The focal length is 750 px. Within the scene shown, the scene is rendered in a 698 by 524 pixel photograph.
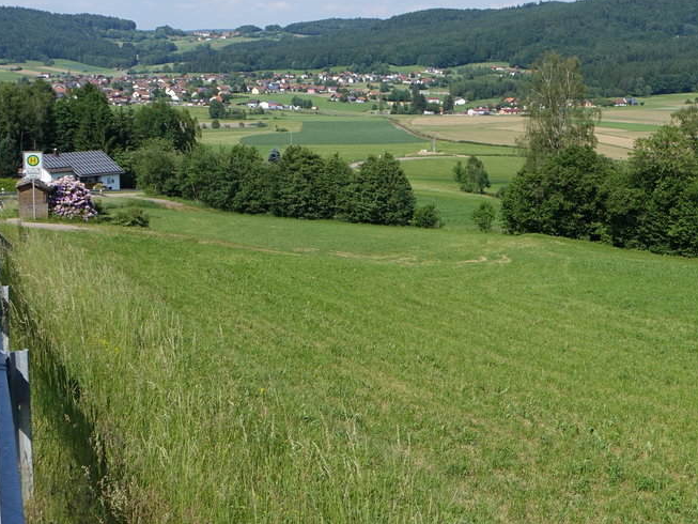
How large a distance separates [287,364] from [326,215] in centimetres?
5351

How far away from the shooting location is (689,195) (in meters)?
45.6

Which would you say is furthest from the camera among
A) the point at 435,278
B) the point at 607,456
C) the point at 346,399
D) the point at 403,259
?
the point at 403,259

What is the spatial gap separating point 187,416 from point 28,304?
729cm

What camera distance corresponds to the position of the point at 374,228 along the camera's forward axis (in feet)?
200

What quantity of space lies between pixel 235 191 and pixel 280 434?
6595 centimetres

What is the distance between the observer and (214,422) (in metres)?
8.25

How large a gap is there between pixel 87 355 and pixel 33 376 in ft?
5.15

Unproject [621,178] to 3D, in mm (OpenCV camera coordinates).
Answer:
(19002, -5832, 49869)

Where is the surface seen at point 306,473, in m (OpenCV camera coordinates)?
(-0.36, 1.92, 7.09)

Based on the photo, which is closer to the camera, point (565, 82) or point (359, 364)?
point (359, 364)

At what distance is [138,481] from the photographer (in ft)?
22.4

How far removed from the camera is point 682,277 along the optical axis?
32.6 metres

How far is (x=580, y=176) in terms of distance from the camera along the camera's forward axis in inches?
2048

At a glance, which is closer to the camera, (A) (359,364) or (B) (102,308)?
(B) (102,308)

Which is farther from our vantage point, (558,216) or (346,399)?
(558,216)

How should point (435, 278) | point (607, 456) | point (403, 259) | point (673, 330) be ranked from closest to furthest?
1. point (607, 456)
2. point (673, 330)
3. point (435, 278)
4. point (403, 259)

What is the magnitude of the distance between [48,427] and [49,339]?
14.0 ft

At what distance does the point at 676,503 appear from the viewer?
398 inches

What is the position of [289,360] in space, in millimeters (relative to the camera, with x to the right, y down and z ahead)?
(-1236, 2134, 16860)

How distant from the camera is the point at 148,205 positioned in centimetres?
6760

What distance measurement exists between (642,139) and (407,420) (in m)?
44.9

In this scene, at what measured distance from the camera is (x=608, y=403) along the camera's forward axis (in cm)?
1487
